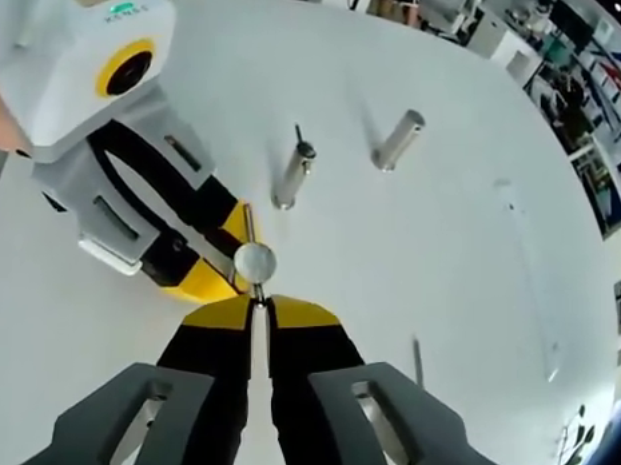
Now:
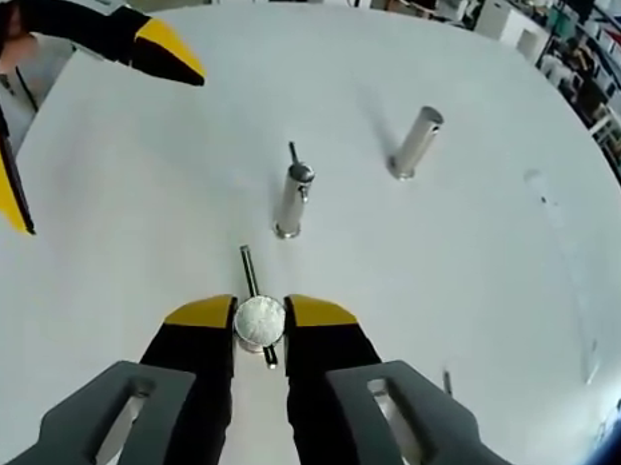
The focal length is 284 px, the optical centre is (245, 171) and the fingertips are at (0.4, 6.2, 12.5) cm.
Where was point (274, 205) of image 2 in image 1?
[274, 177]
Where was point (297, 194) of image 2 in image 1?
[299, 168]
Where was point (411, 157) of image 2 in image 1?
[394, 151]
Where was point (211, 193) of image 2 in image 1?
[217, 161]
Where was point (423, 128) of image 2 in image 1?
[407, 127]
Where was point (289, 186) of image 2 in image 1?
[294, 160]
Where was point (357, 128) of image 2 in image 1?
[346, 121]
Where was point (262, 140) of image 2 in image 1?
[261, 120]
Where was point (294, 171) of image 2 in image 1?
[302, 148]
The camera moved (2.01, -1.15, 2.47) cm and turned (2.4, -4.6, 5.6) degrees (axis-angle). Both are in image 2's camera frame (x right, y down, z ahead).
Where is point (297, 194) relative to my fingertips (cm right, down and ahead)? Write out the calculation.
Same point in image 1: (299, 168)
Lens distortion: small
Corrected for the turn = (299, 168) rotated by (-2.4, 4.6, -5.6) degrees = (323, 173)
Shift in x = 323 − 297 = 26 px
Pixels from centre = 323 − 245 = 78 px
Depth = (focal length × move right − pixels from centre × move ahead) / shift = (284 × 2.01 − 78 × 2.47) / 26 = (570.84 − 192.66) / 26 = 378.18 / 26 = 14.5 cm
Right of the camera = (x − centre x) × depth / focal length = (297 − 245) × 14.5 / 284 = 2.7 cm
Down from the camera = (y − centre y) × depth / focal length = (194 − 171) × 14.5 / 284 = 1.2 cm
Offset = (right, down, depth) − fingertips = (2.7, 1.2, 14.5) − (0.4, 6.2, 12.5) = (2.3, -5.0, 2.0) cm
If I closed now, would that point be between the fingertips? no
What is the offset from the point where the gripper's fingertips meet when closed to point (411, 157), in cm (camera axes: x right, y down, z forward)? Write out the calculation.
Same point in image 1: (394, 151)
Lens distortion: too large to triangulate
Estimated depth ≈ 19.8 cm
Right of the camera ≈ 13.2 cm
Down from the camera ≈ -1.2 cm
Offset = (right, down, depth) − fingertips = (13.2, -1.2, 19.8) − (0.4, 6.2, 12.5) = (12.8, -7.4, 7.3) cm
If I closed now, would that point be between the fingertips? no
